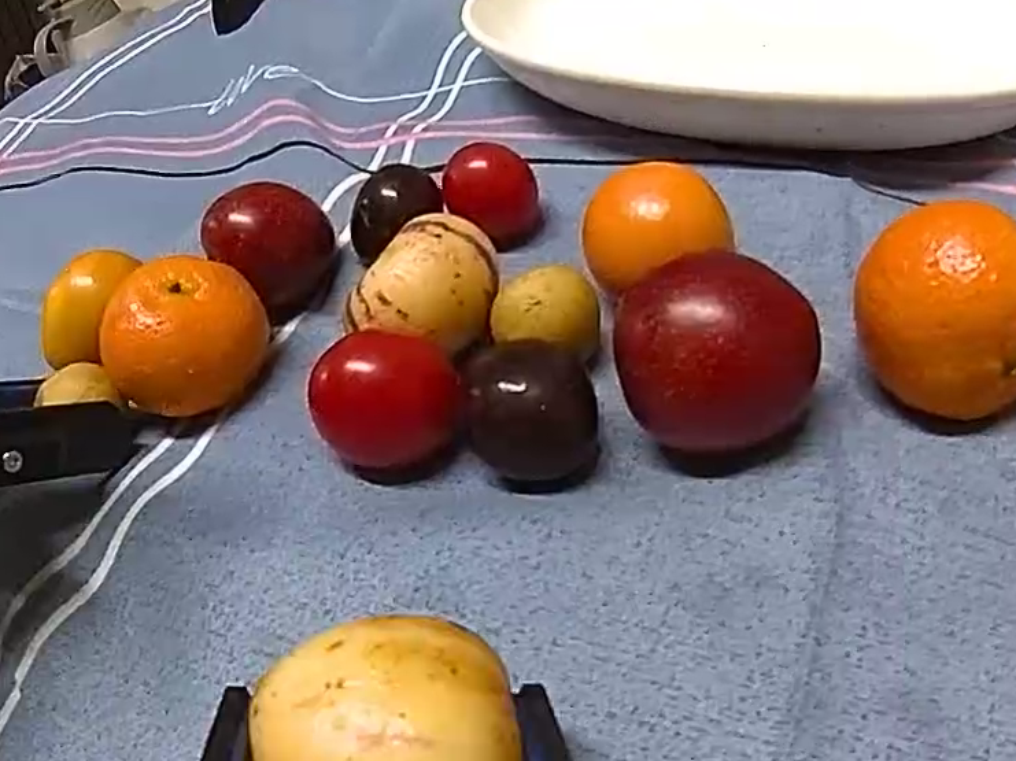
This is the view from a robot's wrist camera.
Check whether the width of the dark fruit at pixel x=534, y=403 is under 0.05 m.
yes
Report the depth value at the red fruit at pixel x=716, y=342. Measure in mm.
The red fruit at pixel x=716, y=342 sits about 145 mm away.
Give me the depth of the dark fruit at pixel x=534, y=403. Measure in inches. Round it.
The depth is 6 in.
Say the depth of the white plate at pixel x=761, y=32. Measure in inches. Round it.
Somewhere near 11 in.
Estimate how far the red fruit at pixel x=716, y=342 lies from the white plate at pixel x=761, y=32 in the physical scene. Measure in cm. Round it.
Approximately 24 cm.
